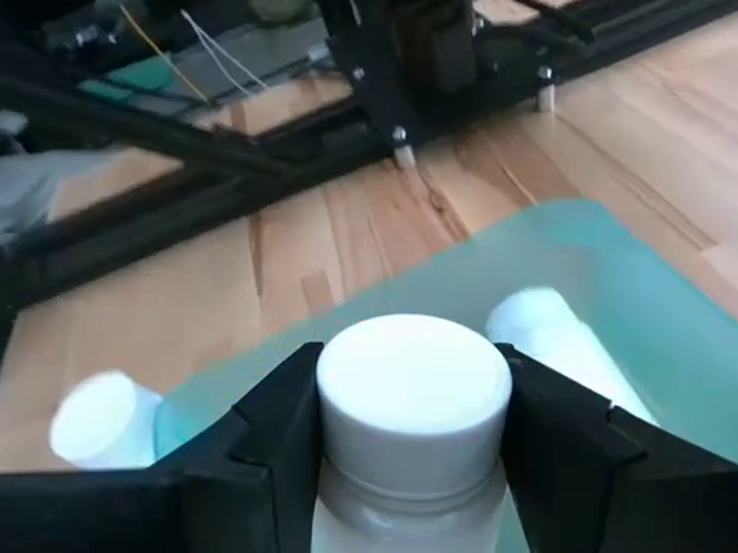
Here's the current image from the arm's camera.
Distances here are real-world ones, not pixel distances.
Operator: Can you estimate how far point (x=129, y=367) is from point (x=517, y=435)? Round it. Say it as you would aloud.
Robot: twenty-seven centimetres
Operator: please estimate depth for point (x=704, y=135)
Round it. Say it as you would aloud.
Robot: twenty-nine centimetres
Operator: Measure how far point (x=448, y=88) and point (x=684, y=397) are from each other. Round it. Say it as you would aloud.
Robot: twenty-four centimetres
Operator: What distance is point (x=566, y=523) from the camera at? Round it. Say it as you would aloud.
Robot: seven centimetres
